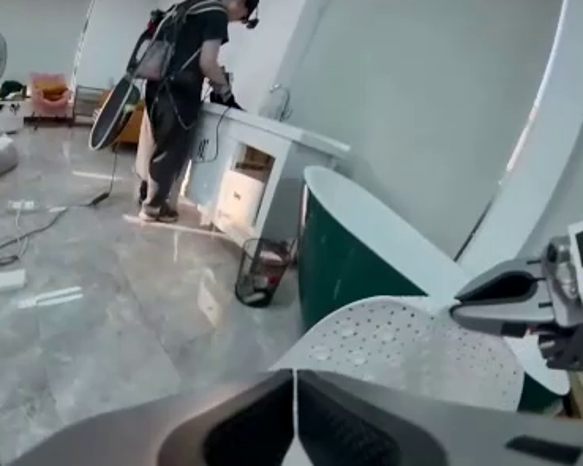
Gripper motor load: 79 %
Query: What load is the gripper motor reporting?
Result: The gripper motor load is 79 %.
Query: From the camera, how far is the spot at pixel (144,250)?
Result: 117.6 centimetres
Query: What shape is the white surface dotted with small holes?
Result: Rounded, roughly oval
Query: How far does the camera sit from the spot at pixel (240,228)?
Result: 125.3 centimetres
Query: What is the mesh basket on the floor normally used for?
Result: Holding trash
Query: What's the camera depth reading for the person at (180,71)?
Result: 109.0 centimetres
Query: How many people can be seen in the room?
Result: There is one person in the room.
